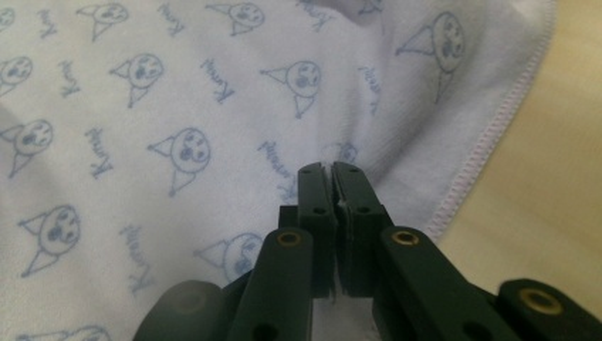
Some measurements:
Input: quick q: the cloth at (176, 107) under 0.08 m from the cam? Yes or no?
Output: No
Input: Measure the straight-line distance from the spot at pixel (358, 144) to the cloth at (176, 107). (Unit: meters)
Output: Approx. 0.102 m
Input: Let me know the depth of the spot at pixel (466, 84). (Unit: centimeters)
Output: Approx. 11.9 cm
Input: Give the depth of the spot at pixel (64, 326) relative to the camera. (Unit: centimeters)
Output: Approx. 11.1 cm
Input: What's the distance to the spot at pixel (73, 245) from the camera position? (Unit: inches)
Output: Approx. 5.1 in
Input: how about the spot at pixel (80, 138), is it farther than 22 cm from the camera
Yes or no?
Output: No
